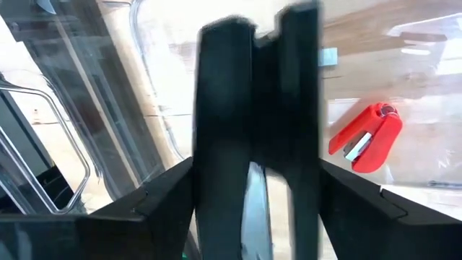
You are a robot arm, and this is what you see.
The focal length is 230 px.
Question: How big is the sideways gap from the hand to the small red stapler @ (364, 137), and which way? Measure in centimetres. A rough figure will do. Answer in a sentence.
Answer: Laterally, the small red stapler @ (364, 137) lies away from the gripper tips by 6 centimetres right.

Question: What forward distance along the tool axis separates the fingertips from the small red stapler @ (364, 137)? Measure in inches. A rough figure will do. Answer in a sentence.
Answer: The fingertips would draw even with the small red stapler @ (364, 137) after a forward move of 1 inch.

